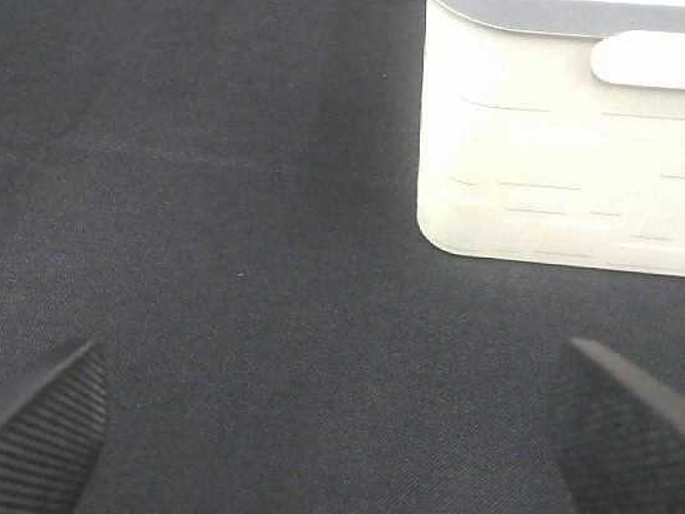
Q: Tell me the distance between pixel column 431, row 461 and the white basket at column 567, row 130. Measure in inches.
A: Around 8 inches, point to point.
